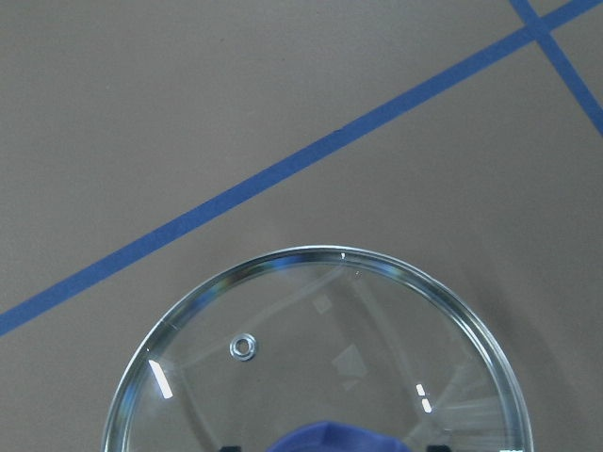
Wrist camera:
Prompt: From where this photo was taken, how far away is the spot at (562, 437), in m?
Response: Somewhere near 0.229m.

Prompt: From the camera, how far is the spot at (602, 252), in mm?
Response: It's 242mm away.

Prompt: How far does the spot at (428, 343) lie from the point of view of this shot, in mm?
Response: About 223mm from the camera.

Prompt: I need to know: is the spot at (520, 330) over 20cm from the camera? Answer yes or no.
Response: Yes.

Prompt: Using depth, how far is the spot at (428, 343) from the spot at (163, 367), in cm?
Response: I get 13.4cm.

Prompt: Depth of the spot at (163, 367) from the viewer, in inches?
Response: 8.6in or so.

